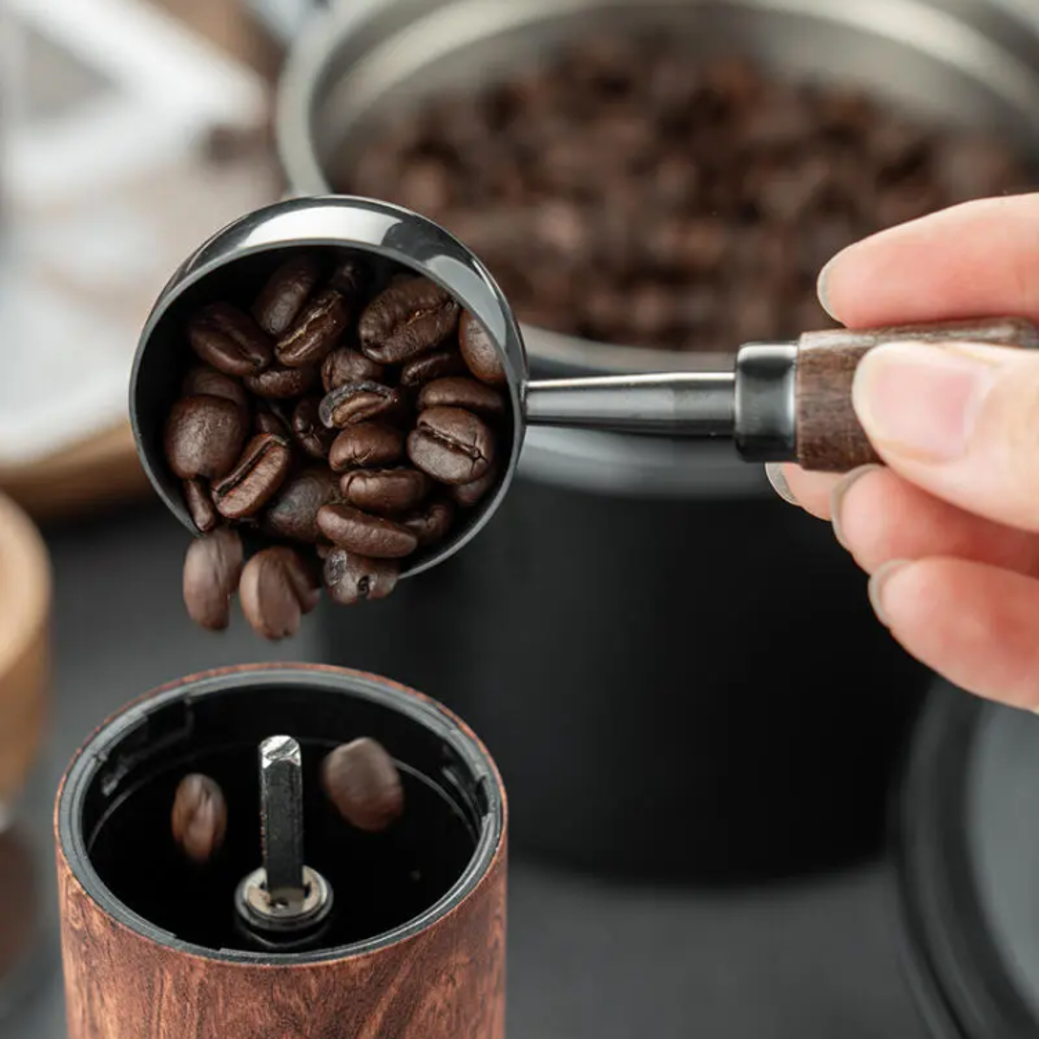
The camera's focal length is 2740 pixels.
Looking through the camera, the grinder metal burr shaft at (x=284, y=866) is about 12.2 in away.
